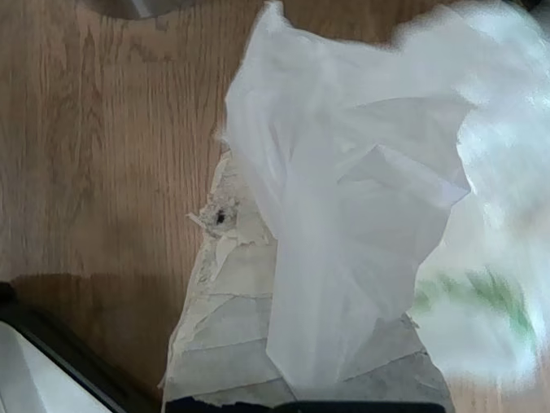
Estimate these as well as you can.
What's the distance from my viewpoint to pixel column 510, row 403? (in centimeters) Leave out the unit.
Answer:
74.6
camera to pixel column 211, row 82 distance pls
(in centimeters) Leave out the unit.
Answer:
70.5
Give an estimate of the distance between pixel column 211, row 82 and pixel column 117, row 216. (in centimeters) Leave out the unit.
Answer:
22.2
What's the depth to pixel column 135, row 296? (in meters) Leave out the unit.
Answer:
0.696
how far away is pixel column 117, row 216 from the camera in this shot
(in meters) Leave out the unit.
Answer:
0.693
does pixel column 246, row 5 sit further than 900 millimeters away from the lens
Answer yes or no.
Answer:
No
